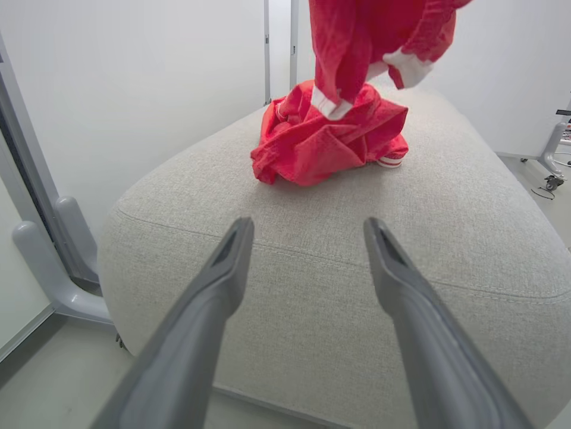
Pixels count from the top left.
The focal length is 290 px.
Please determine how far apart pixel column 304, row 133 and the seat located at column 472, row 196 are. [millimeters]
Write 'can't see it' for anything that's not in the picture.
distance from pixel column 304, row 133 to the seat located at column 472, row 196 is roughly 200mm
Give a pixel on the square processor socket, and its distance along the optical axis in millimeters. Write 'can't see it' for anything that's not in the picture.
can't see it
What depth does the camera see pixel column 80, row 264 at (millimeters)?
From where the picture was taken, pixel column 80, row 264 is about 607mm away.
Point to the piled garment, then give the depth in millimeters. Write 'can't see it' for anything that's not in the picture.
column 323, row 143, 270mm
